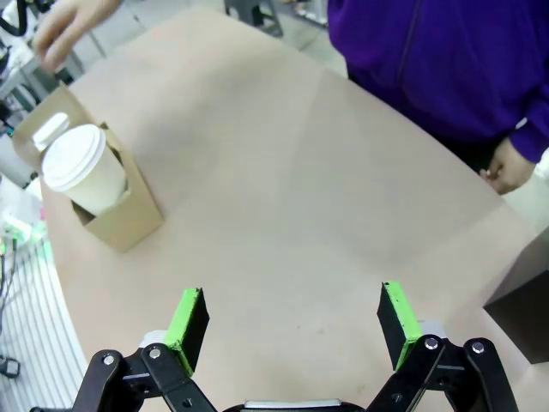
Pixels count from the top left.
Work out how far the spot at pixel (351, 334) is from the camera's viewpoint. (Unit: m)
Maybe 0.322 m.
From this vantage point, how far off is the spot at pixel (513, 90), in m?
Somewhere near 0.288 m.
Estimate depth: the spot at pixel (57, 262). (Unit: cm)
Maybe 44.3 cm.
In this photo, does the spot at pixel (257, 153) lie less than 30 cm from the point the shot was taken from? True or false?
False.
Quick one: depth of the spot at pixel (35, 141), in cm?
33.0 cm or so.
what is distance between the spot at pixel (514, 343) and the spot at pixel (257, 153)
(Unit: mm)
It's about 441 mm.
